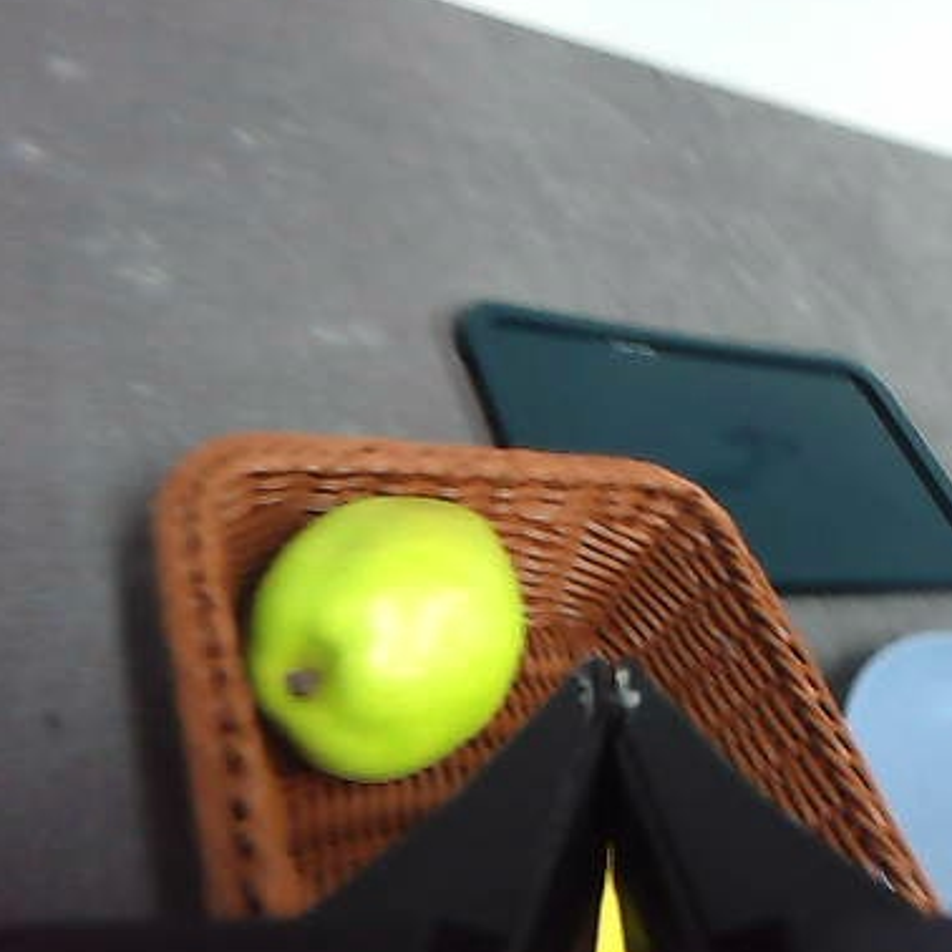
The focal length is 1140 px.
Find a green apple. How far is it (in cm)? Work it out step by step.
Pixel: (391, 618)
Edge pixels: (387, 497), (387, 779)
Apparent span = 779 − 497 = 282 px
Physical span ≈ 7.3 cm
Depth = focal length × physical span ÷ apparent span = 1140 × 7.3 ÷ 282 = 29.5 cm
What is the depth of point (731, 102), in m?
0.863
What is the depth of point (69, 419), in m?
0.375
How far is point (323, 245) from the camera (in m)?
0.503
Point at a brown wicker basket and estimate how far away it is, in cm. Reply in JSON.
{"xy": [630, 560], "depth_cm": 40.4}
